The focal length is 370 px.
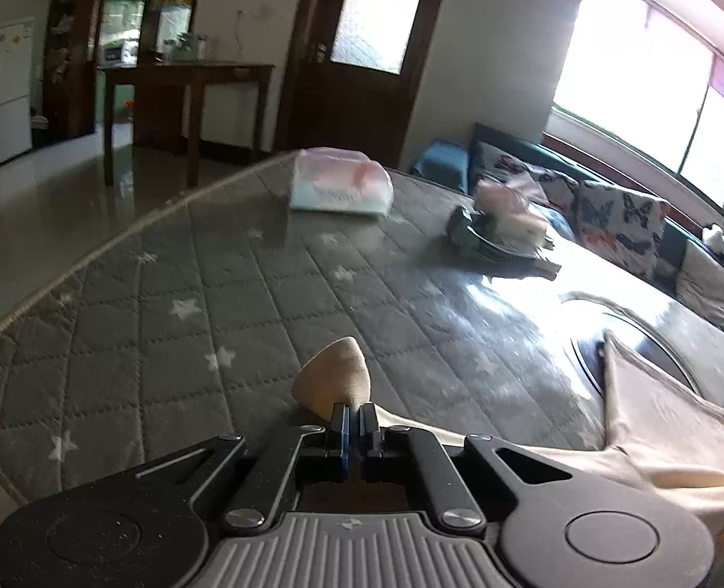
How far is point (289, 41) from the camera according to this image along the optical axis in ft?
6.550

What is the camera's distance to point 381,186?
1.508 feet

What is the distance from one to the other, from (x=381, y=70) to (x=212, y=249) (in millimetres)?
2329

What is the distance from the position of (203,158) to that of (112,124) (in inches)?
33.50

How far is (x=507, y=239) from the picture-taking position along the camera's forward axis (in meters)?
0.501

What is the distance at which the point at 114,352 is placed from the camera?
8.53 inches

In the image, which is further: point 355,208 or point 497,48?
point 497,48

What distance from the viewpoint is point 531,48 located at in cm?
165.5

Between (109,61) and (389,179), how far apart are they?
4432mm

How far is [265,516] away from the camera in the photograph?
0.057 m

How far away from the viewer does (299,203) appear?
1.446ft

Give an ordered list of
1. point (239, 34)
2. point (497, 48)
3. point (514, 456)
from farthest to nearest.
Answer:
point (239, 34) → point (497, 48) → point (514, 456)

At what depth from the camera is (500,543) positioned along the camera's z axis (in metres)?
0.051

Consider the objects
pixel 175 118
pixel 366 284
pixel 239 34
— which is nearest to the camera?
pixel 366 284

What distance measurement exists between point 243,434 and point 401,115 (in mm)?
2299

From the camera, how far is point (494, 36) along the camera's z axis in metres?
1.676

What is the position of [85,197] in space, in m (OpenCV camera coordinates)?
(-1.735, -0.649, 1.813)

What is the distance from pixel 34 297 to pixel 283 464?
0.315 m

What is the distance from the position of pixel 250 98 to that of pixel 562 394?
2.544 metres

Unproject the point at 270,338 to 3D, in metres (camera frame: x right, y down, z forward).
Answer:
(-0.067, 0.032, 0.267)

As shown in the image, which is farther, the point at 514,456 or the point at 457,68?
the point at 457,68

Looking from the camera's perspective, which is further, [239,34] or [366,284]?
[239,34]

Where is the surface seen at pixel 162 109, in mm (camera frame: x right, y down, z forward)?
(-1538, -1481, 2347)
